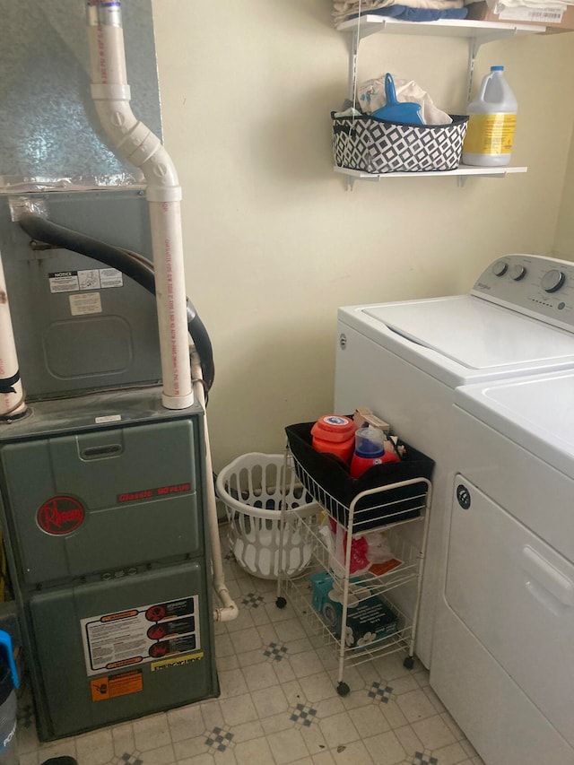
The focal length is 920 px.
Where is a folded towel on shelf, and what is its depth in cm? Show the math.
Pixel: (415, 13)
Edge pixels: (347, 16), (467, 13)
Size in the image = √((467 − 347)² + (16 − 13)²) = 120 px
Physical size ≈ 34.1 cm
Distance = focal length × physical size / size in the image = 920 × 34.1 / 120 = 261.4 cm
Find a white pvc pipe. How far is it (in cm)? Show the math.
Pixel: (213, 520)
Edge pixels: (194, 351), (226, 620)
Size in the image = √((226 − 194)² + (620 − 351)²) = 271 px
Physical size ≈ 73.8 cm
Distance = focal length × physical size / size in the image = 920 × 73.8 / 271 = 250.5 cm
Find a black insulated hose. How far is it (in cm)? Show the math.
Pixel: (122, 265)
Edge pixels: (25, 212), (212, 349)
Size in the image = √((212 − 25)² + (349 − 212)²) = 232 px
Physical size ≈ 54.6 cm
Distance = focal length × physical size / size in the image = 920 × 54.6 / 232 = 216.5 cm
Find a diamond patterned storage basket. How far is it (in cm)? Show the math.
Pixel: (397, 144)
Edge pixels: (333, 143), (462, 146)
Size in the image = √((462 − 333)² + (146 − 143)²) = 129 px
Physical size ≈ 37.5 cm
Distance = focal length × physical size / size in the image = 920 × 37.5 / 129 = 267.4 cm
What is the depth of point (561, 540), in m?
2.00
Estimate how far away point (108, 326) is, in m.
2.28
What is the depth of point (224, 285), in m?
2.92
